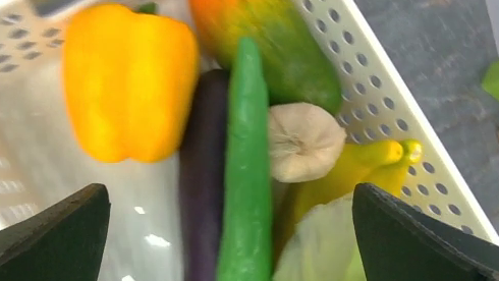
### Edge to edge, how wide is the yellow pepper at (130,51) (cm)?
approximately 6.7 cm

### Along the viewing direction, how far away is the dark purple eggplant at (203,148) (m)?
approximately 0.245 m

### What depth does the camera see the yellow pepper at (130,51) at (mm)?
approximately 222 mm

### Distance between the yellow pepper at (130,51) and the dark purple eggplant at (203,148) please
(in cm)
approximately 6.4 cm

